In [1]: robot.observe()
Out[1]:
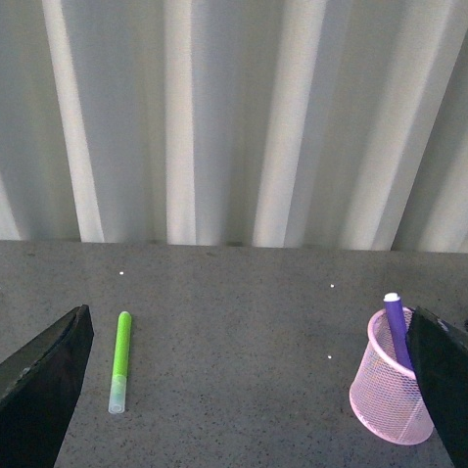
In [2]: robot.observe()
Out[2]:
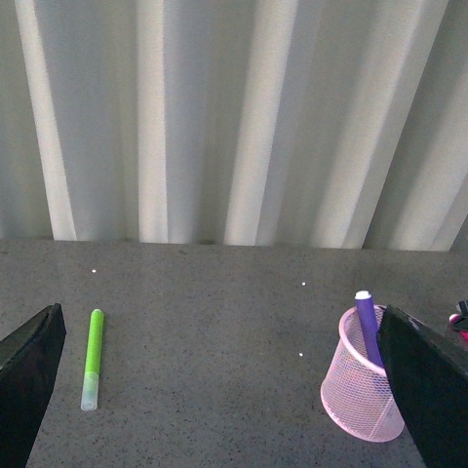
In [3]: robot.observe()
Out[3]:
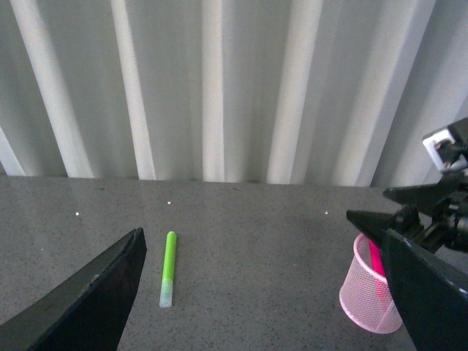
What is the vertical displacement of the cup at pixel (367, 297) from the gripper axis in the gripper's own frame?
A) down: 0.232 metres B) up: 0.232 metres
A
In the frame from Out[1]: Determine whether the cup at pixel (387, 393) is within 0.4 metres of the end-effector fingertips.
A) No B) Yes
B
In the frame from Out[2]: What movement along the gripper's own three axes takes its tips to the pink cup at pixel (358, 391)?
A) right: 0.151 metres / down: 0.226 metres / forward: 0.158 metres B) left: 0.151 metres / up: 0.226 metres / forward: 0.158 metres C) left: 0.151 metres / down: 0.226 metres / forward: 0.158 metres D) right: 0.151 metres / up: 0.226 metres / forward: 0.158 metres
A
